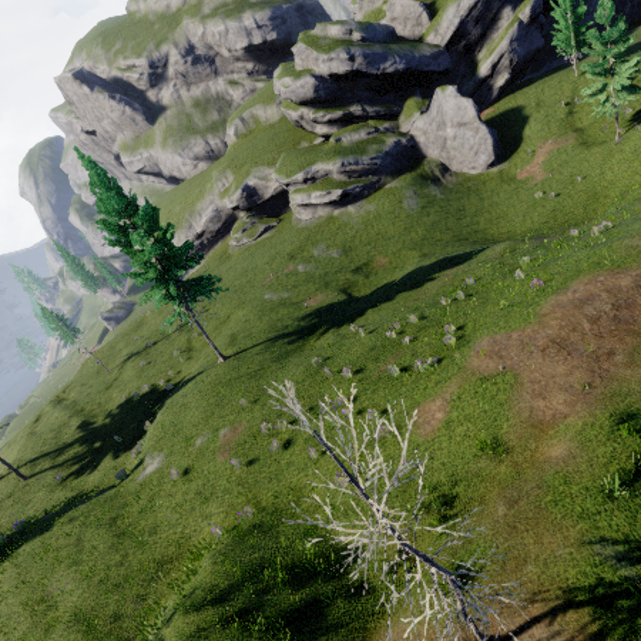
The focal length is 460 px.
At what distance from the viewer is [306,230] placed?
4939cm

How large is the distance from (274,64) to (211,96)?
10.5 metres

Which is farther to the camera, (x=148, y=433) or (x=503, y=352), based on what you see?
(x=148, y=433)

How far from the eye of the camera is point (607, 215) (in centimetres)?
2962

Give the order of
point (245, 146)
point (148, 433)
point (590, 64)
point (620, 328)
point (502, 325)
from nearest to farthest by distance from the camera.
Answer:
point (620, 328) < point (502, 325) < point (148, 433) < point (590, 64) < point (245, 146)

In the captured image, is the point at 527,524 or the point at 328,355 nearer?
the point at 527,524

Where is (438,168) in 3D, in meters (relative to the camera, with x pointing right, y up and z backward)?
(12.78, 16.22, -49.89)

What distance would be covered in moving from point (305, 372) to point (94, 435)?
1999 cm

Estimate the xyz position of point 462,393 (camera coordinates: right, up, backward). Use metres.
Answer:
(5.59, -2.92, -17.57)

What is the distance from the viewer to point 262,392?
2649 centimetres

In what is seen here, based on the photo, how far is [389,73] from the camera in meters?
49.2

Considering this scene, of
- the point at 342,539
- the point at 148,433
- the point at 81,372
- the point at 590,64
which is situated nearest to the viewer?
the point at 342,539

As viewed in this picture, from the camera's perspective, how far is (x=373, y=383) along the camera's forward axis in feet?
72.1

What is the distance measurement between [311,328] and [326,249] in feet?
44.6

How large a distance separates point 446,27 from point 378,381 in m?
45.6

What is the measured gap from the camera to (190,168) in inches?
2761

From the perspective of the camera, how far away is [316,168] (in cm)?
4934

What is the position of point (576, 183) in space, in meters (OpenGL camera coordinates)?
(21.50, 11.42, -38.25)

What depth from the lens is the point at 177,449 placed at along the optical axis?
83.3 ft

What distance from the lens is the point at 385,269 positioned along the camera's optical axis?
39.1 metres

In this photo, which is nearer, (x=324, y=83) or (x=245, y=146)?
(x=324, y=83)

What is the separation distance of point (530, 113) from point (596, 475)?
46.5 m

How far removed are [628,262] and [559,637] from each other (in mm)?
15086
